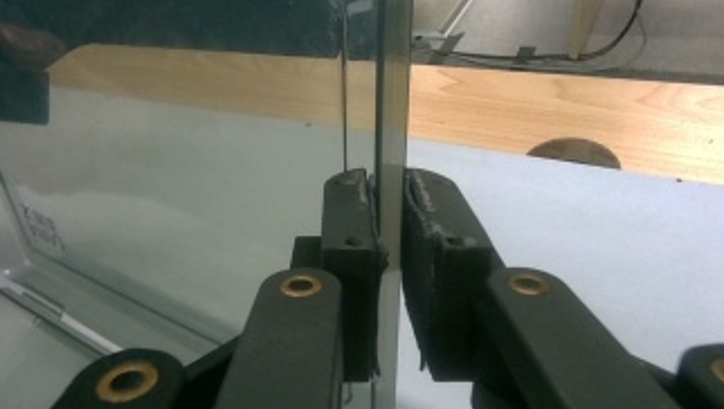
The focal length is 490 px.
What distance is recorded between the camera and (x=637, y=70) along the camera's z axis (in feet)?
4.58

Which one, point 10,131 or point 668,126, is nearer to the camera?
point 10,131

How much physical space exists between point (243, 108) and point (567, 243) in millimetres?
150

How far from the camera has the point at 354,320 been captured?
78 mm

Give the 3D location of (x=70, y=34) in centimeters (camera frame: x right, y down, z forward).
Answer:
(-9.5, -5.5, 15.8)

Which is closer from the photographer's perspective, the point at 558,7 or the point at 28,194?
the point at 28,194

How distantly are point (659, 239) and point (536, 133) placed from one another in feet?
0.35

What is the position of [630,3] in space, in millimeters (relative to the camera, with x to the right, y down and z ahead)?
(872, -654, 1625)

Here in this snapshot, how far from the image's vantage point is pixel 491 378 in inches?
2.88

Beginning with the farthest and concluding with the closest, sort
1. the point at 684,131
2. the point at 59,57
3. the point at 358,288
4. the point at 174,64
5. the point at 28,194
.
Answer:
the point at 684,131 > the point at 28,194 > the point at 59,57 > the point at 174,64 > the point at 358,288

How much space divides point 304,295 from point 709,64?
164.0 cm

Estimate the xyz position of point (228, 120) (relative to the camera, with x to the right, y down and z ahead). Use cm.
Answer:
(-3.8, -2.4, 13.7)

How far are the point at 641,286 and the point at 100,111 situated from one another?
0.21 meters

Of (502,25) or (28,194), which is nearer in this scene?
(28,194)

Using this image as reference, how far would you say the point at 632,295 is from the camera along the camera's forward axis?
0.616 ft

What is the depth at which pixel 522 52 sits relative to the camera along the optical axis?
1552 mm

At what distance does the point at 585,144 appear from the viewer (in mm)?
277

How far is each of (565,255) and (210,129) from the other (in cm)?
15.1

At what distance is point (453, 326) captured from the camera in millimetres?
79

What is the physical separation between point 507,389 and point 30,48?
189 millimetres

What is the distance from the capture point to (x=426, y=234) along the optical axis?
0.276 ft

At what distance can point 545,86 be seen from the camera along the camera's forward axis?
1.046ft

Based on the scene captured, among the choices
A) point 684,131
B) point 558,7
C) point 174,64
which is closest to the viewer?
point 174,64
